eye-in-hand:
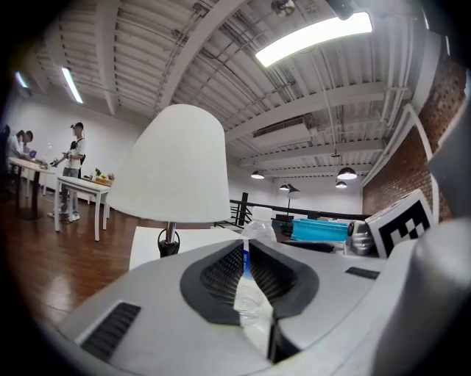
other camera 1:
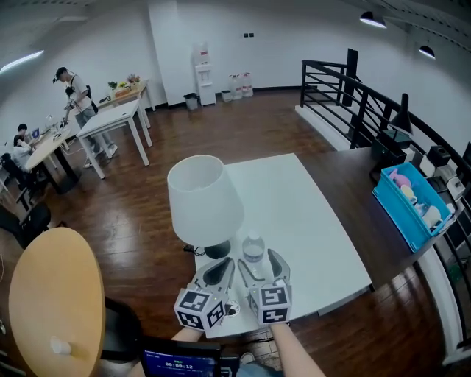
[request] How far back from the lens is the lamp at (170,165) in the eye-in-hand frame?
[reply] 0.11 m
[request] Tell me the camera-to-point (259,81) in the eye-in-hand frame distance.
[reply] 1.46 m
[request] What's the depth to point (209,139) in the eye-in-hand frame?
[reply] 0.16 m
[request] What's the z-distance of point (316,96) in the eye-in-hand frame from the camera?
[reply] 1.36 m
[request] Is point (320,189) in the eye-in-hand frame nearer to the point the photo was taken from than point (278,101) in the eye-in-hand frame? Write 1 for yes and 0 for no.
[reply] 0
